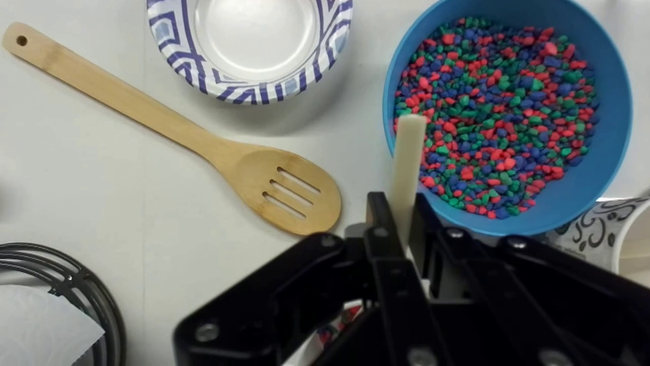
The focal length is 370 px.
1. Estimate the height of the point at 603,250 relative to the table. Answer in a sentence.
Its height is 9.9 centimetres.
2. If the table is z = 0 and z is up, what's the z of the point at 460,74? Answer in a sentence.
Its height is 3.4 centimetres.
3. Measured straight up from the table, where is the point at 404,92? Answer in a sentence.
It's 4.4 centimetres up.
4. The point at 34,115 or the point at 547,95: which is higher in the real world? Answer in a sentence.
It's the point at 547,95.
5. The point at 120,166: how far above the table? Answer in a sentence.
Its height is 0.0 centimetres.
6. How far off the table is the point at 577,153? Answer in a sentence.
Its height is 4.2 centimetres.
